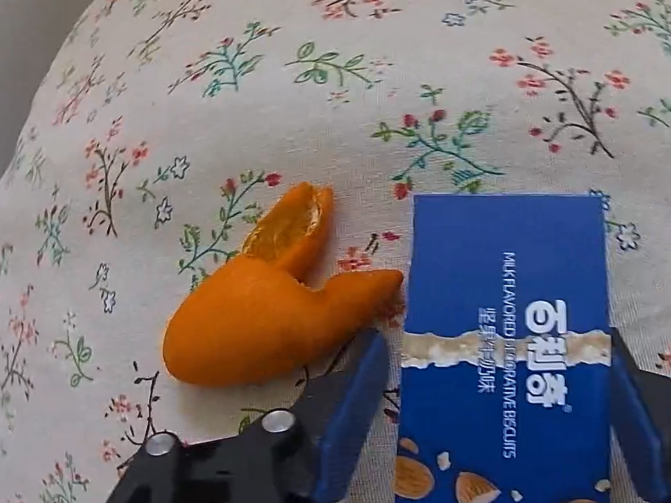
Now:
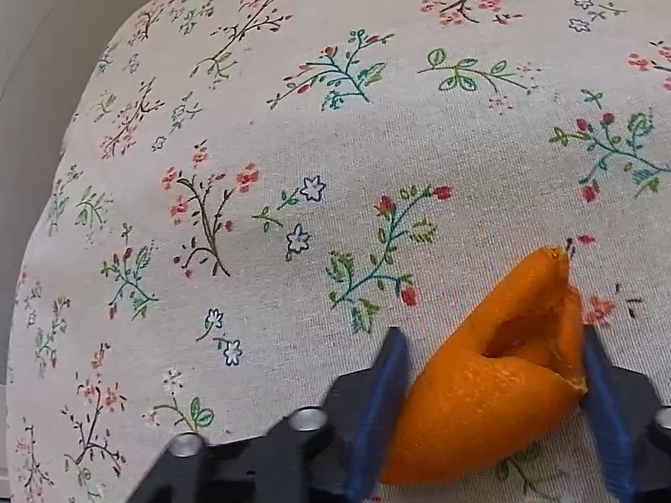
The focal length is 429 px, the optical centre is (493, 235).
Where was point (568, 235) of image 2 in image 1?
[373, 230]
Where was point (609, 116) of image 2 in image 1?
[441, 112]
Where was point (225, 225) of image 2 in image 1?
[118, 193]
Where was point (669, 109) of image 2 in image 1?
[514, 108]
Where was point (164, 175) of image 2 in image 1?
[88, 144]
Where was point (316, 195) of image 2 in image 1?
[180, 173]
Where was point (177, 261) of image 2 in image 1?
[85, 220]
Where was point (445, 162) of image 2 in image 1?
[277, 151]
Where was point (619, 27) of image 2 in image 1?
[497, 22]
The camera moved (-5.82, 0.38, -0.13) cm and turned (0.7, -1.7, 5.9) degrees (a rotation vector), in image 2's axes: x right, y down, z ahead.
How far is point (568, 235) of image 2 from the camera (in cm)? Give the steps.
Match in image 1: (373, 230)
Lens distortion: small
Corrected for the turn = (373, 230) rotated by (-0.7, 1.7, -5.9) degrees = (387, 247)
Disparity in x = 387 − 568 = -181 px
Pixels from centre = 387 − 493 = -106 px
Depth = (focal length × move right − pixels from centre × move ahead) / disparity = (429 × (-5.82) − (-106) × (-0.13)) / (-181) = (-2496.78 − 13.78) / (-181) = -2510.56 / (-181) = 13.9 cm
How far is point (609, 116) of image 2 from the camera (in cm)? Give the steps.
Match in image 1: (441, 112)
Lens distortion: small
Corrected for the turn = (441, 112) rotated by (-0.7, 1.7, -5.9) degrees = (442, 123)
Disparity in x = 442 − 609 = -167 px
Pixels from centre = 442 − 493 = -51 px
Depth = (focal length × move right − pixels from centre × move ahead) / disparity = (429 × (-5.82) − (-51) × (-0.13)) / (-167) = (-2496.78 − 6.63) / (-167) = -2503.41 / (-167) = 15.0 cm
